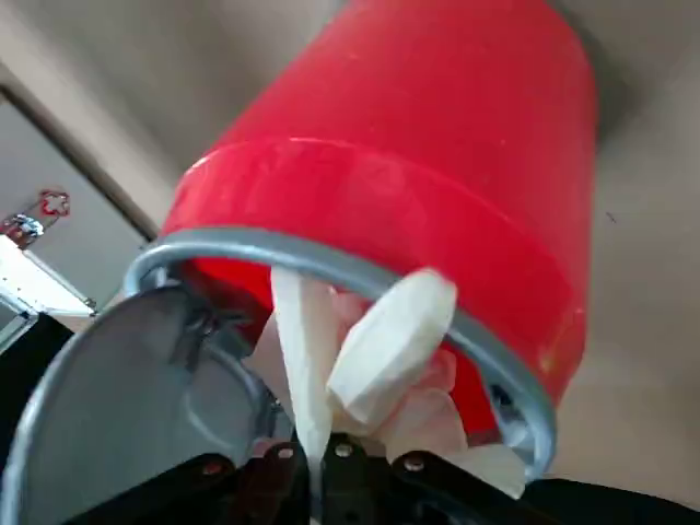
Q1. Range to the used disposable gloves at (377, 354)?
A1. approx. 10.8 centimetres

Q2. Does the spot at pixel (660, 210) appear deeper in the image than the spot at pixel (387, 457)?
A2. yep

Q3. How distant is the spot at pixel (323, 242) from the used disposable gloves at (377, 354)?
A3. approx. 3.2 centimetres

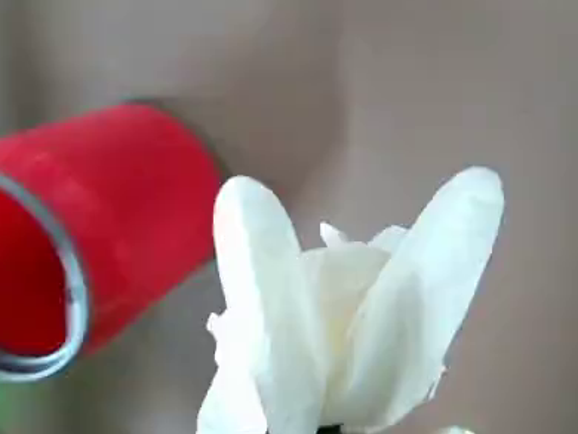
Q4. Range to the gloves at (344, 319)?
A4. approx. 14.6 centimetres

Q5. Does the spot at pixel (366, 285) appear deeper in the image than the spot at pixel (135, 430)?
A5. nope

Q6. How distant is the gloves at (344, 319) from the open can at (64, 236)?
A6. approx. 29.1 centimetres

